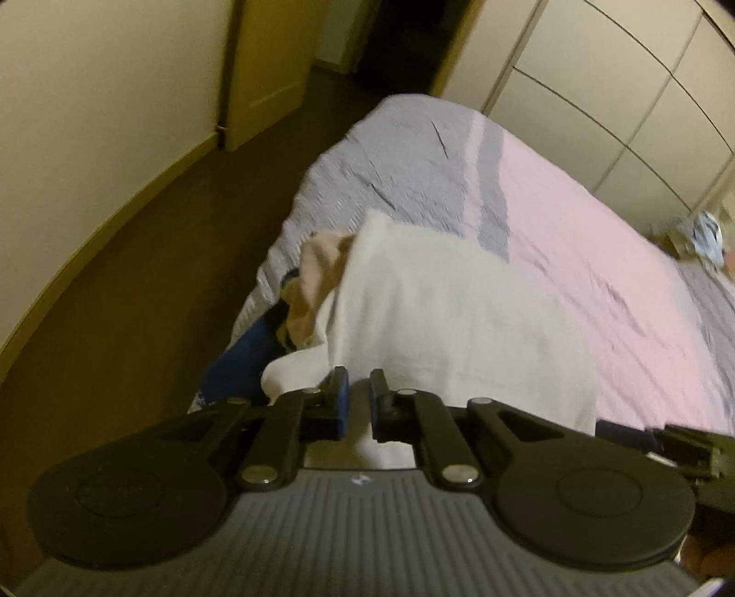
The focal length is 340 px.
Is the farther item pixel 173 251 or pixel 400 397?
pixel 173 251

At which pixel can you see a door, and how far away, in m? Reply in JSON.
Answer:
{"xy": [262, 69], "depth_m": 1.375}

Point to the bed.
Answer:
[597, 257]

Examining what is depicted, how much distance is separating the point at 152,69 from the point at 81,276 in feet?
2.77

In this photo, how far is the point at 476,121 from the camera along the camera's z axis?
2.745ft

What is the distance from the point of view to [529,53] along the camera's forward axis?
1.25 metres

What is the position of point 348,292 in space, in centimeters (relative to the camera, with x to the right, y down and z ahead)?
(-0.8, -0.8, 16.6)

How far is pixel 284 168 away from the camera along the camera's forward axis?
1646 millimetres

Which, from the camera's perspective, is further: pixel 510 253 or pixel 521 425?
pixel 510 253

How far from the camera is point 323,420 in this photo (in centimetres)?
9.7

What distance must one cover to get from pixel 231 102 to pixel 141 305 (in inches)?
40.99

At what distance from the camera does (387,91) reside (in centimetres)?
263.1

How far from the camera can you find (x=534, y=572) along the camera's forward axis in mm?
37

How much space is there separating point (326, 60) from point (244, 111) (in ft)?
5.56

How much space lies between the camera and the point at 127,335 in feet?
3.18

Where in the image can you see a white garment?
(450, 312)

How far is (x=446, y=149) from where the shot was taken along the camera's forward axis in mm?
698

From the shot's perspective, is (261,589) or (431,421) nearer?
(261,589)

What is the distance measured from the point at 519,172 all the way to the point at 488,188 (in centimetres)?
18.0

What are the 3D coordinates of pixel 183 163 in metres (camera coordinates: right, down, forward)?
(-0.895, -0.716, 1.405)
